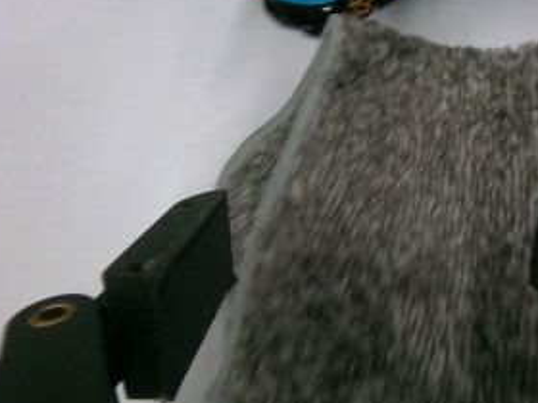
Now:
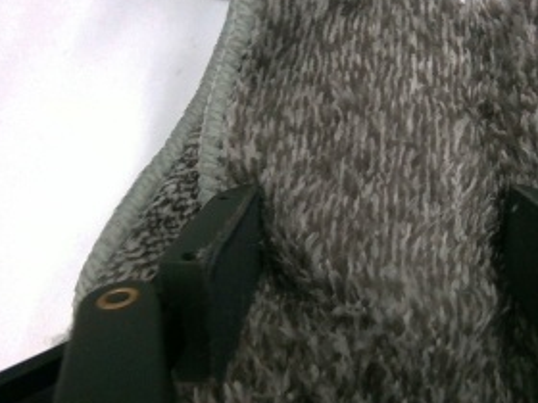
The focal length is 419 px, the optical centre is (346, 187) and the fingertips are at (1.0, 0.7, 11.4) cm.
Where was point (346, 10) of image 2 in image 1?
[400, 55]
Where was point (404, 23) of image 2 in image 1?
[440, 65]
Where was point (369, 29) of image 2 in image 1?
[415, 68]
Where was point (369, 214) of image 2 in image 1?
[406, 189]
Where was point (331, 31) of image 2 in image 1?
[389, 68]
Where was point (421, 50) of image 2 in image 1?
[451, 83]
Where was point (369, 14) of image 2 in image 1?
[416, 58]
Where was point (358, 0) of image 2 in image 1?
[408, 49]
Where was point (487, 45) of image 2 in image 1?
[503, 76]
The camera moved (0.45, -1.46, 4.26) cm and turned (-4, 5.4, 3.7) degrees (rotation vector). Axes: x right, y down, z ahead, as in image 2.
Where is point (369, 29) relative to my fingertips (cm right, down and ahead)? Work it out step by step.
In image 1: (415, 68)
Lens distortion: small
Without the rotation = (415, 68) rotated by (4, -5.4, -3.7) degrees = (367, 34)
Shift in y = 34 - 29 = 5 px, too small to triangulate
Depth by eye ≈ 10.9 cm
Right of the camera = (x - centre x) × depth / focal length = (369 - 346) × 10.9 / 419 = 0.6 cm
Down from the camera = (y - centre y) × depth / focal length = (29 - 187) × 10.9 / 419 = -4.1 cm
From the fingertips = (right, down, depth) - fingertips = (0.6, -4.1, 10.9) - (1.0, 0.7, 11.4) = (-0.4, -4.8, -0.5) cm
Between the fingers? no
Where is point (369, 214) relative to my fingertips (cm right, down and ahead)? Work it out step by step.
In image 1: (406, 189)
Lens distortion: small
Without the rotation = (406, 189) rotated by (4, -5.4, -3.7) degrees = (365, 157)
Shift in y = 157 - 214 = -57 px
Pixels from centre = 157 - 187 = -30 px
Depth = (focal length × move down - pixels from centre × move ahead) / shift = (419 × (-1.46) - (-30) × 4.26) / (-57) = (-611.74 - (-127.8)) / (-57) = -483.94 / (-57) = 8.5 cm
Right of the camera = (x - centre x) × depth / focal length = (369 - 346) × 8.5 / 419 = 0.5 cm
Down from the camera = (y - centre y) × depth / focal length = (214 - 187) × 8.5 / 419 = 0.5 cm
From the fingertips = (right, down, depth) - fingertips = (0.5, 0.5, 8.5) - (1.0, 0.7, 11.4) = (-0.5, -0.2, -2.9) cm
Between the fingers? maybe
